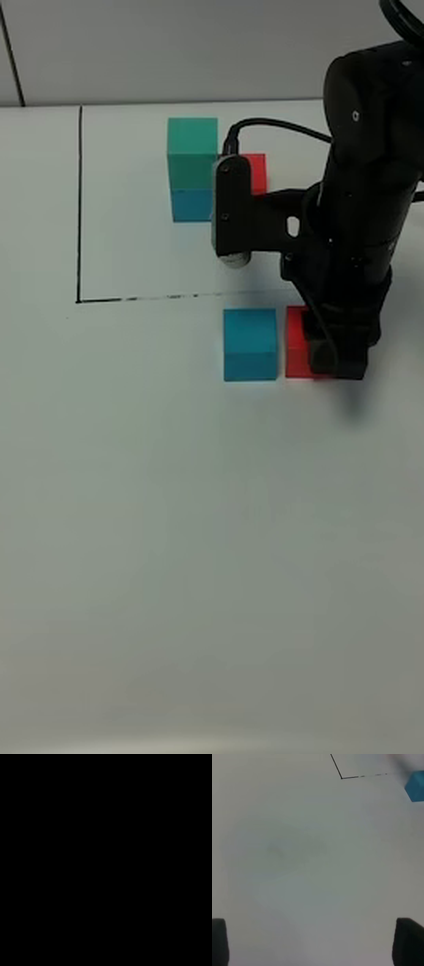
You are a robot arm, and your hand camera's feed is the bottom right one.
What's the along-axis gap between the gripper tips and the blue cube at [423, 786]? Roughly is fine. Roughly 11 inches
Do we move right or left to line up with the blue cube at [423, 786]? Right
